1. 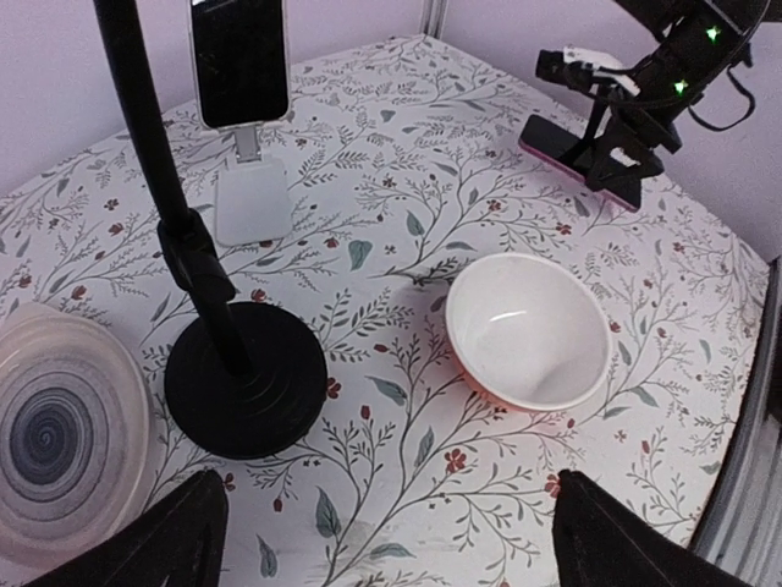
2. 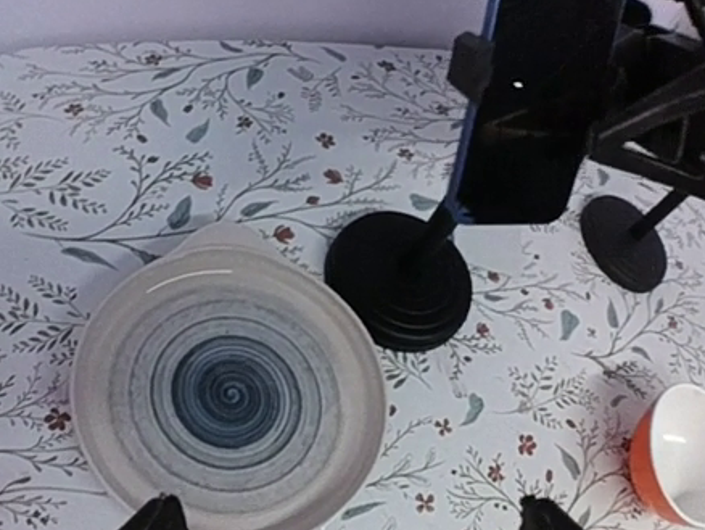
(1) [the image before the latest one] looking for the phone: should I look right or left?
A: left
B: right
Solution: A
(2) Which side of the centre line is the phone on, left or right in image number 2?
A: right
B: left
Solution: A
